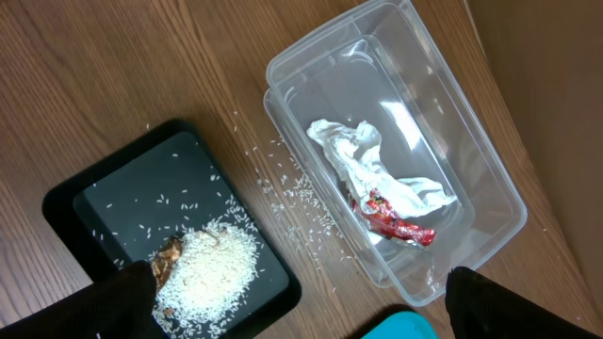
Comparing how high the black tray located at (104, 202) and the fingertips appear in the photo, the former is higher.
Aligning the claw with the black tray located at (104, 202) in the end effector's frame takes 24.2 cm left and 12.5 cm down.
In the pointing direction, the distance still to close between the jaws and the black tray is 24.3 cm.
